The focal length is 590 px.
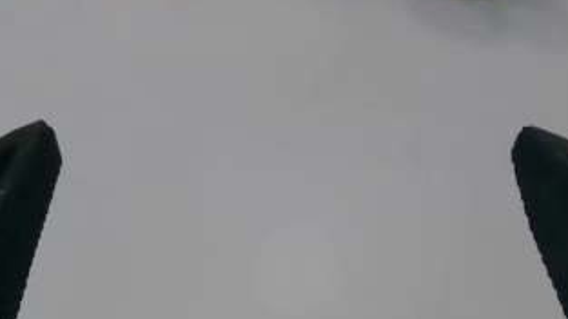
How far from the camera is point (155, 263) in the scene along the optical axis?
264mm

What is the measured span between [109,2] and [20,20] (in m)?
0.07

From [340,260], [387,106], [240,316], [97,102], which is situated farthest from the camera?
[387,106]

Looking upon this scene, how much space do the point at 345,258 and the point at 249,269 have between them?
4.7cm

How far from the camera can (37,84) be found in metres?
0.34

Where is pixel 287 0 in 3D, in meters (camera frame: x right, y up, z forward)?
(0.002, 0.123, 0.459)

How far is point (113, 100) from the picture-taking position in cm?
34.2

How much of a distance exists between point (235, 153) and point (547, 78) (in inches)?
9.42

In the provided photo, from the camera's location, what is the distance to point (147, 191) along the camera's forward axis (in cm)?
29.5

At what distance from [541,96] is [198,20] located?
24.0cm

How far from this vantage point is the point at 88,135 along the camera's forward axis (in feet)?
1.04

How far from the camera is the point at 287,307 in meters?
0.26

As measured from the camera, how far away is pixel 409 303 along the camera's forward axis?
0.27 metres

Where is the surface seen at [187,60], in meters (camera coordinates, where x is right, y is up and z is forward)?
(-0.063, 0.064, 0.382)

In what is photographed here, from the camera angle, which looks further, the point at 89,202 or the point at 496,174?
the point at 496,174

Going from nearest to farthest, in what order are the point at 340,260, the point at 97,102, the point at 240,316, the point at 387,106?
1. the point at 240,316
2. the point at 340,260
3. the point at 97,102
4. the point at 387,106

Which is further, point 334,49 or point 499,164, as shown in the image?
point 334,49

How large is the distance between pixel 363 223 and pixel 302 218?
32 mm

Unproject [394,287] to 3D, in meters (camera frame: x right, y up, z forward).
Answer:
(0.051, -0.059, 0.275)

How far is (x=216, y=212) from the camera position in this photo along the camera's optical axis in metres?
0.29

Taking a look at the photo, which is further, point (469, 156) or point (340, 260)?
point (469, 156)

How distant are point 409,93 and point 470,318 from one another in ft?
0.55

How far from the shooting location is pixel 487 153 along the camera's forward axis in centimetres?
35.5
